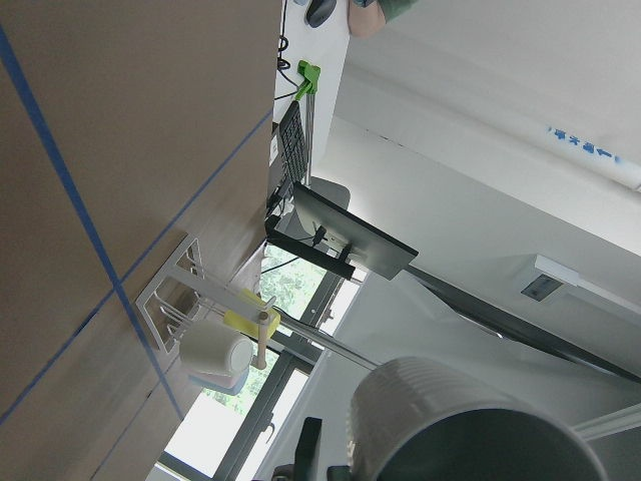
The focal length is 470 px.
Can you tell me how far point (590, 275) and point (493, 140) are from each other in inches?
34.44

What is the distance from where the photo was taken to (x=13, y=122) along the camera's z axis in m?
0.33

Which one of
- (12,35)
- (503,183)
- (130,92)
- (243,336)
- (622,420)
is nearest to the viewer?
(12,35)

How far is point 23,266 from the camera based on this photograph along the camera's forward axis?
1.339ft

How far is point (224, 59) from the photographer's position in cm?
56.9

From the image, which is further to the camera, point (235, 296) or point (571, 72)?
point (571, 72)

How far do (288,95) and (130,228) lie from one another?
709mm

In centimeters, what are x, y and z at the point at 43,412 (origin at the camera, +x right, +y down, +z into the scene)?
(-33.1, 20.2, 55.4)

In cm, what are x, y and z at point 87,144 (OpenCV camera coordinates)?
(-20.7, -8.7, 41.3)

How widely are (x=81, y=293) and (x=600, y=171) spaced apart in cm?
249.5

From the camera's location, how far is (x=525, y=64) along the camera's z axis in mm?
2484

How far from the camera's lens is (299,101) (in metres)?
1.24

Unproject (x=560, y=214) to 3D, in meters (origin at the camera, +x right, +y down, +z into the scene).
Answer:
(1.168, -0.138, 2.272)

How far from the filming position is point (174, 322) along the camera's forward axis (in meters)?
0.81

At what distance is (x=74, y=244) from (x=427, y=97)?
233.8 centimetres

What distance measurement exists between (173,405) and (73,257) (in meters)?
0.72

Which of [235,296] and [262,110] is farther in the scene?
[262,110]

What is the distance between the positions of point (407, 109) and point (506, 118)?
50.3 centimetres

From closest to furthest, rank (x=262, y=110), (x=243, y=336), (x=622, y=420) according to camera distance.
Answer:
(x=243, y=336), (x=262, y=110), (x=622, y=420)

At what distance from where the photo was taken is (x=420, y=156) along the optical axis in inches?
92.94

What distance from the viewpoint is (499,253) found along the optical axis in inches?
103.87

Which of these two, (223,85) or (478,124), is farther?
(478,124)

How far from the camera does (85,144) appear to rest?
16.16 inches
